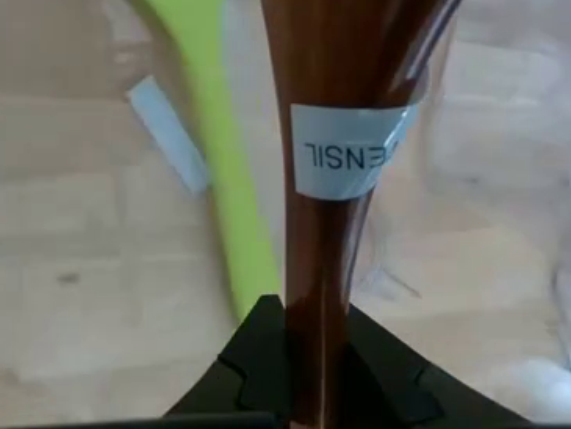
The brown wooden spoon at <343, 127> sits 6.5 cm from the camera.
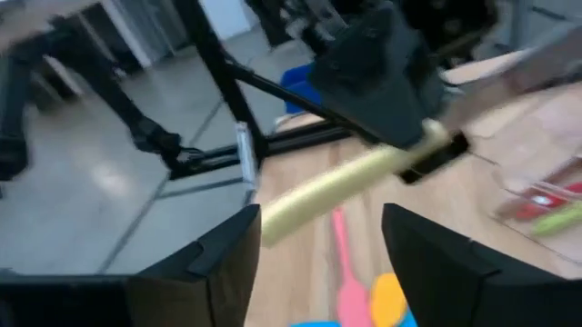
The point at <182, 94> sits 443.1 cm from the camera.
